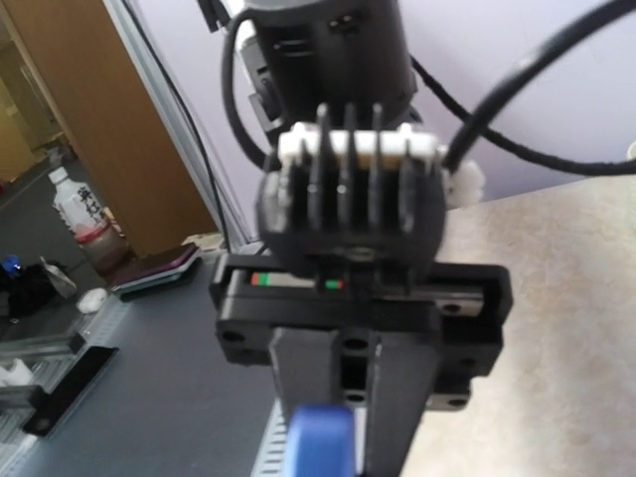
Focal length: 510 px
depth of the surface at x=500, y=130 (cm): 66
line length the surface at x=340, y=178 to the surface at x=570, y=257 (cm): 51
the surface at x=407, y=350 / the surface at x=500, y=130 distance (cm): 60
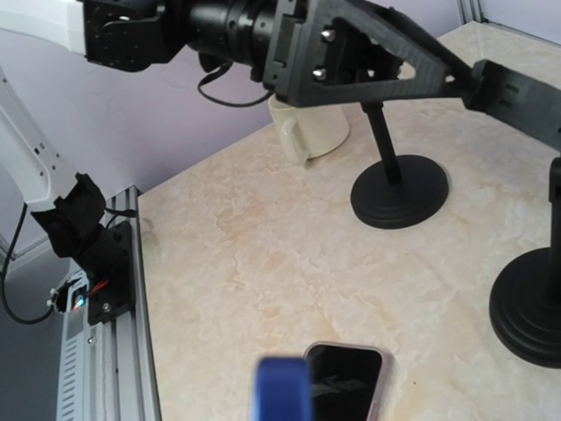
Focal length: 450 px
depth of the surface at x=354, y=289 (cm): 43
line length the surface at x=210, y=96 to the surface at x=356, y=215 (cm): 37
the surface at x=209, y=130 / the surface at x=300, y=308 distance (cm): 45
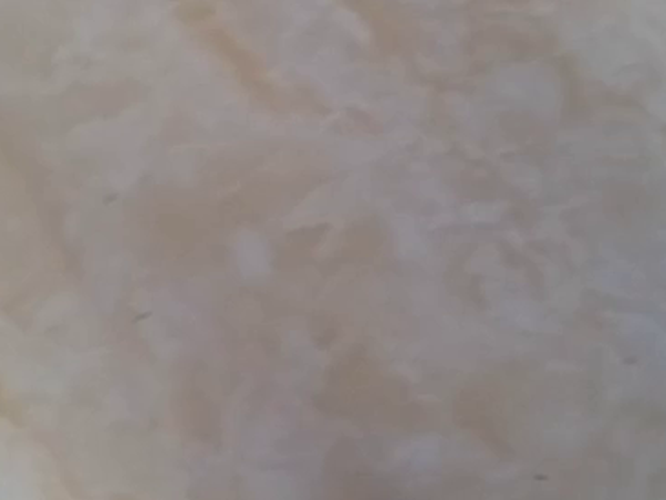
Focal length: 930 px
depth of the surface at x=504, y=406 (cm): 29
line length the surface at x=504, y=406 to the surface at x=365, y=15 (cm): 14
the surface at x=533, y=384 / the surface at x=384, y=166 distance (cm): 8
